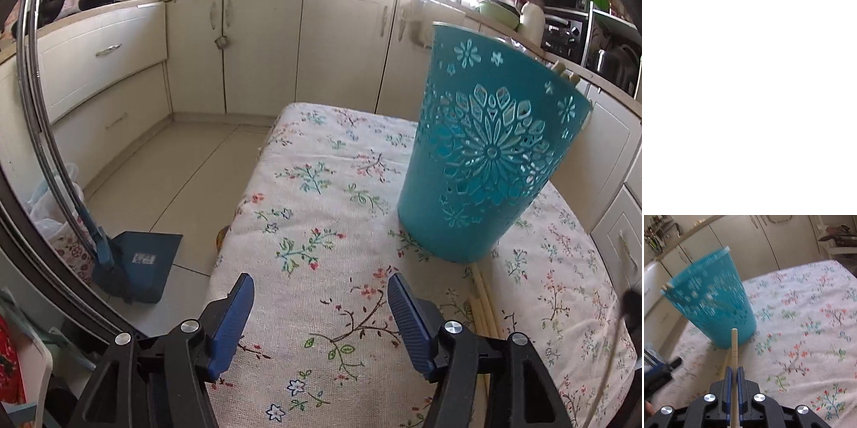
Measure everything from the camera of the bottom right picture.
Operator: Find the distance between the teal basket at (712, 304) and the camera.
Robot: The teal basket at (712, 304) sits about 0.189 m away.
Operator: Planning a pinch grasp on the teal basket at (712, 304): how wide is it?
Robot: I'd estimate 0.110 m.
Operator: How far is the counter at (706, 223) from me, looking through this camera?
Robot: 0.800 m.
